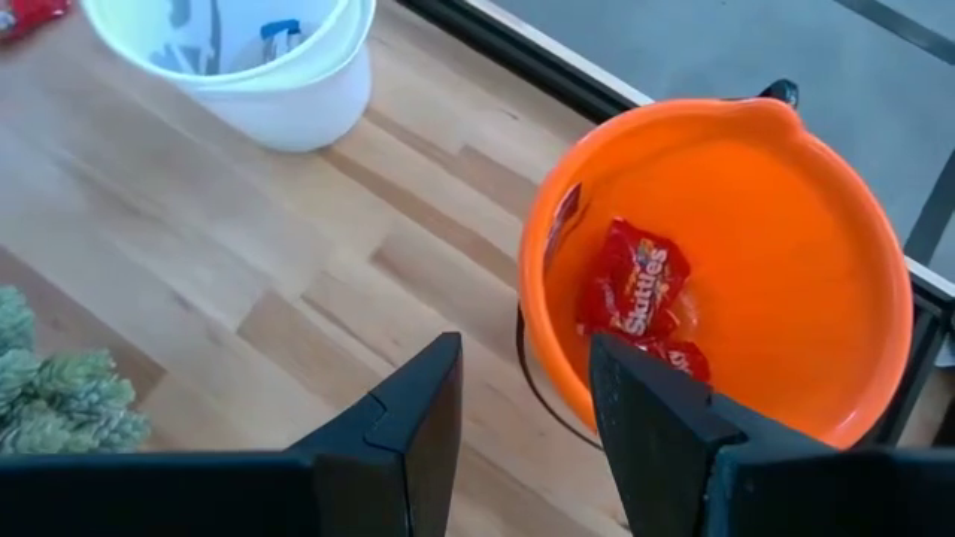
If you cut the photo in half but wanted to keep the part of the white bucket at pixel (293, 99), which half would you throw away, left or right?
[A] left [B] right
[B] right
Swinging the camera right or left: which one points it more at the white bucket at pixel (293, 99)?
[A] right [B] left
[B] left
